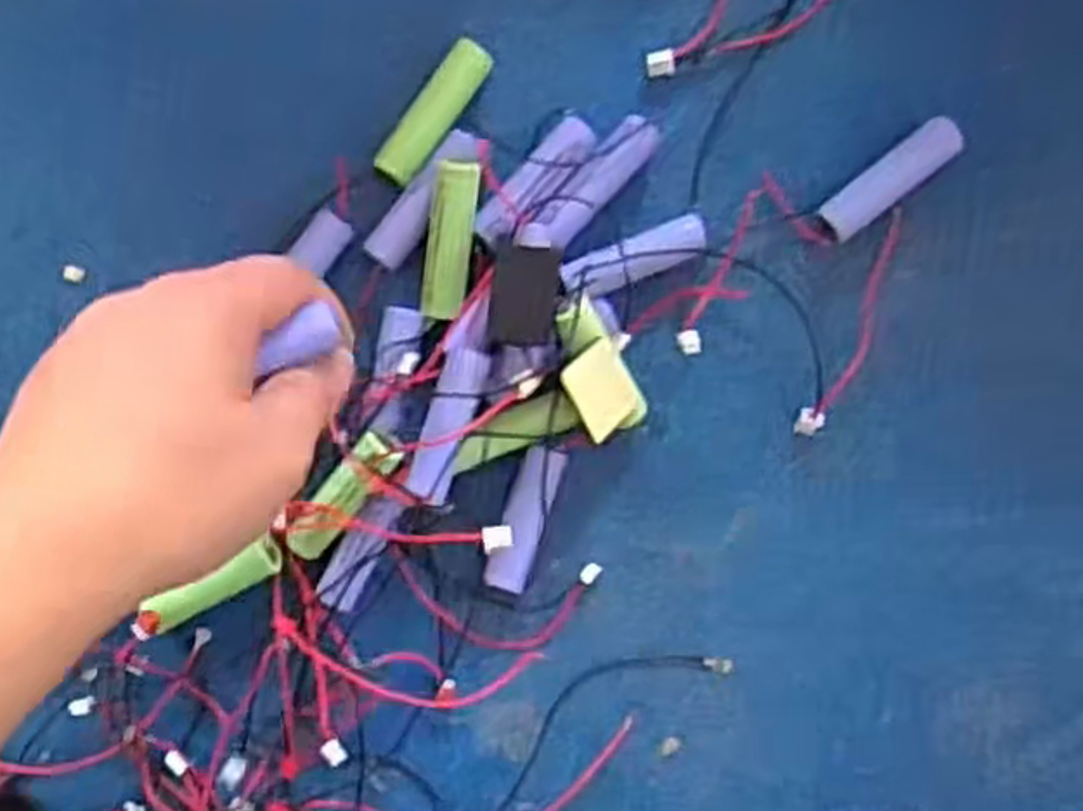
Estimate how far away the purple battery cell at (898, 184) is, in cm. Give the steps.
Edges: (827, 229), (958, 125)
Actual size ≈ 5.5 cm
Size in pixels = sqrt((958 - 827)^2 + (229 - 125)^2) = 167 px
Focal length ≈ 1160 px
Distance from the camera = focal length * actual size / size in pixels = 1160 * 5.5 / 167 = 38.2 cm
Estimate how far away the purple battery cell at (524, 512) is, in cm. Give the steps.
Edges: (547, 447), (499, 593)
Actual size ≈ 5.2 cm
Size in pixels = sqrt((547 - 499)^2 + (593 - 447)^2) = 154 px
Distance from the camera = focal length * actual size / size in pixels = 1160 * 5.2 / 154 = 39.2 cm
